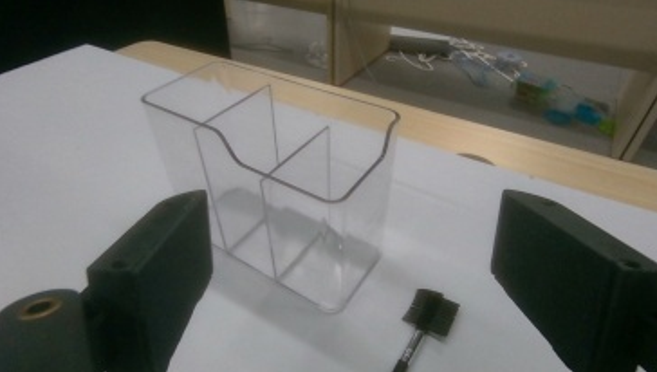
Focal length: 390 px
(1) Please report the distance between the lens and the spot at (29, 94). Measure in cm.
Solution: 42.9
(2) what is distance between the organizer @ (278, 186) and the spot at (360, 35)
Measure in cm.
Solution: 188.1
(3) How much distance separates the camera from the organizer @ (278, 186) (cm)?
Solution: 17.7
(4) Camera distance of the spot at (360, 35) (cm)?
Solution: 190.2
